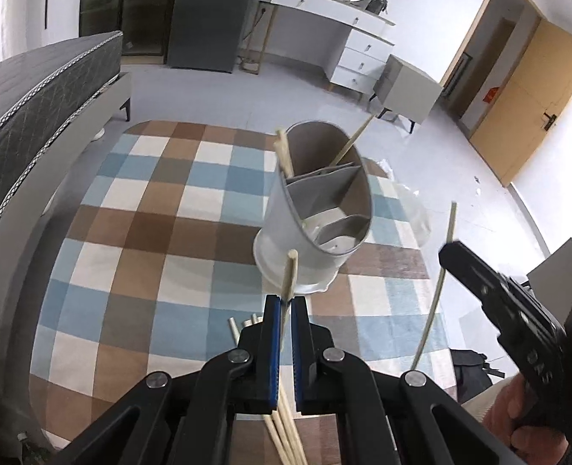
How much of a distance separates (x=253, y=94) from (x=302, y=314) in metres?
1.59

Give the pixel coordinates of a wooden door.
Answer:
(531,99)

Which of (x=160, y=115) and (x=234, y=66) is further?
(x=234, y=66)

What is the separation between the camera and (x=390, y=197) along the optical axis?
51.6 centimetres

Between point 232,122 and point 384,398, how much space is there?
1275 mm

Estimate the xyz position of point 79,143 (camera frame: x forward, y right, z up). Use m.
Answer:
(0.619, -0.666, 0.295)

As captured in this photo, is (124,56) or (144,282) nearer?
(144,282)

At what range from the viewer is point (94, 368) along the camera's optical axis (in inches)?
7.79

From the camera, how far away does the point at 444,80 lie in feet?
6.17

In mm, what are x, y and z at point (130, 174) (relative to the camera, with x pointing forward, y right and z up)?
(366, -251, 96)

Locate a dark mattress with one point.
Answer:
[7, 119]

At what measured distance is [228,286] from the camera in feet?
1.01

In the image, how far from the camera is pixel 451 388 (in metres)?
0.29

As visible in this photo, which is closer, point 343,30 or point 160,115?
point 160,115

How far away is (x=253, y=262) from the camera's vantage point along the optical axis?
337 mm

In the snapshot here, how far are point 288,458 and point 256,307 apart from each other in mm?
184

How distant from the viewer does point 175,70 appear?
55.45 inches

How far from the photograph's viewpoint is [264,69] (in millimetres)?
1718

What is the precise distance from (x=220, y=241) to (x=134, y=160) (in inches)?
8.85
